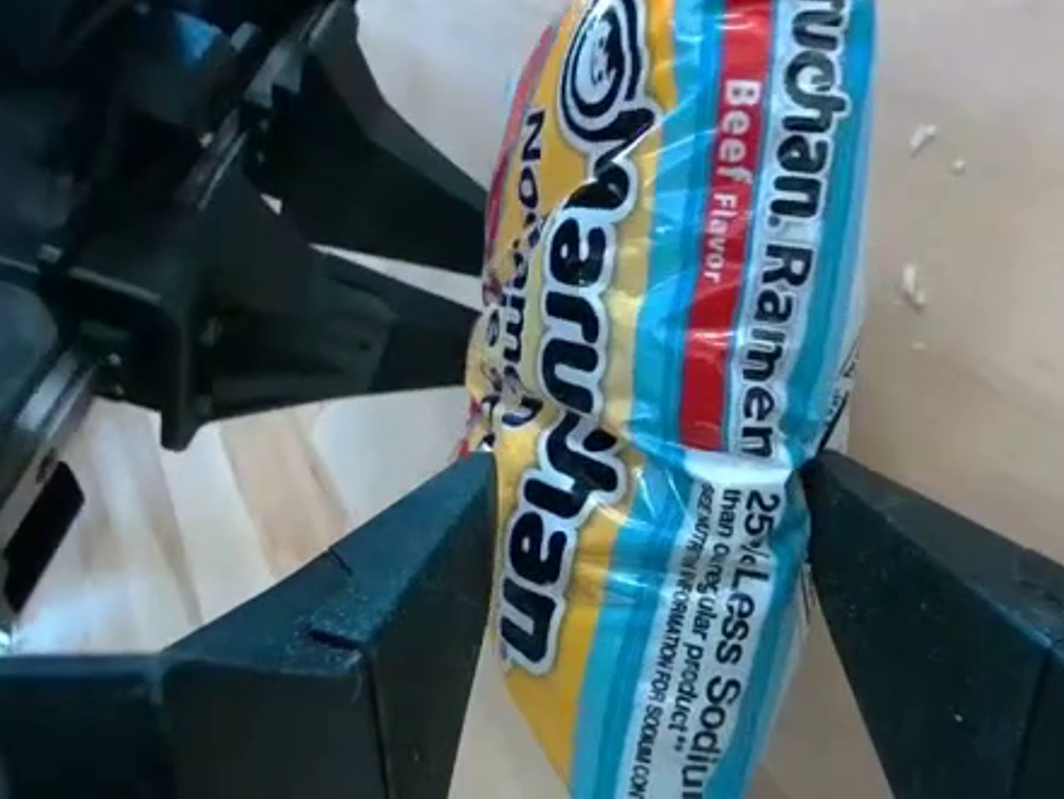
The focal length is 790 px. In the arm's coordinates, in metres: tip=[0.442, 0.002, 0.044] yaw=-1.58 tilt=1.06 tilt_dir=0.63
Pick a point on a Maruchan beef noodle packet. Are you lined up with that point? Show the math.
Maruchan beef noodle packet: pixel (664, 341)
Going straight down, the gripper lands at: (668, 498)
Offset right in the picture ≈ 0.014 m
Offset up in the picture ≈ 0.013 m
Picture right, in the arm's axes = (cos(yaw), sin(yaw)) = (cos(-1.58), sin(-1.58)) = (-0.009, -1.000)
Picture up, in the arm's axes = (-sin(yaw), cos(yaw)) = (1.000, -0.009)
Move = offset right × picture right + offset up × picture up = 0.014 × (-0.009, -1.000) + 0.013 × (1.000, -0.009) = (0.013, -0.014) m
Target = tip + move = (0.442, 0.002) + (0.013, -0.014) = (0.455, -0.012) m
Length of the move = √(0.013² + (-0.014)²) = 0.019 m
Lined up (within 0.02 m)? 0.019 < 0.02, so yes
